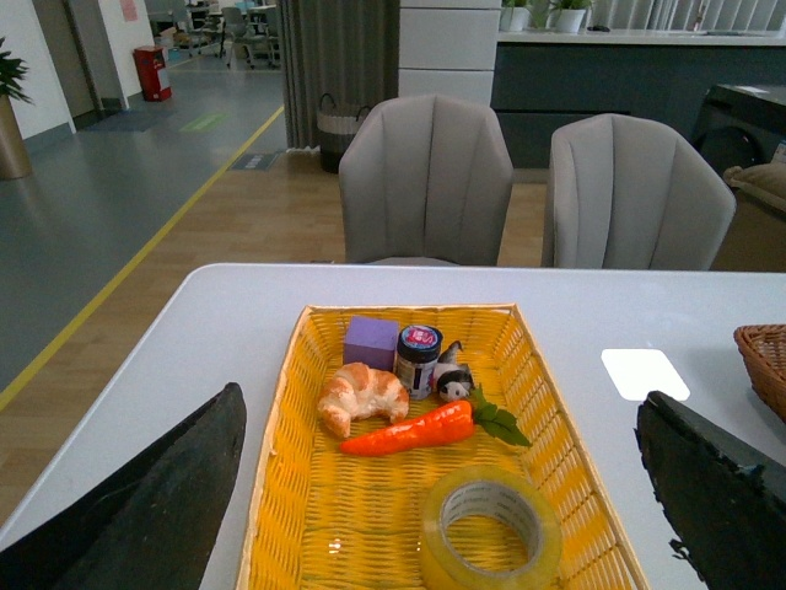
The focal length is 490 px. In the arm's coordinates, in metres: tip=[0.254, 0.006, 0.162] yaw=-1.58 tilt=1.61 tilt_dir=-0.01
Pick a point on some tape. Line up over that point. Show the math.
Tape: at (489, 529)
Going straight down, the gripper lands: below the image
Error right in the image: about 0.089 m
Error up in the image: about 0.215 m
Image right, in the arm's axes = (cos(yaw), sin(yaw)) = (cos(-1.58), sin(-1.58)) = (-0.009, -1.000)
Image up, in the arm's axes = (-sin(yaw), cos(yaw)) = (1.000, -0.009)
Move = error right * image right + error up * image up = 0.089 * (-0.009, -1.000) + 0.215 * (1.000, -0.009) = (0.214, -0.091) m
Goal = tip + move = (0.254, 0.006) + (0.214, -0.091) = (0.468, -0.085) m
Length of the move = sqrt(0.214^2 + (-0.091)^2) = 0.233 m
Lined up before the move (within 0.02 m)? 0.233 >= 0.02, so no
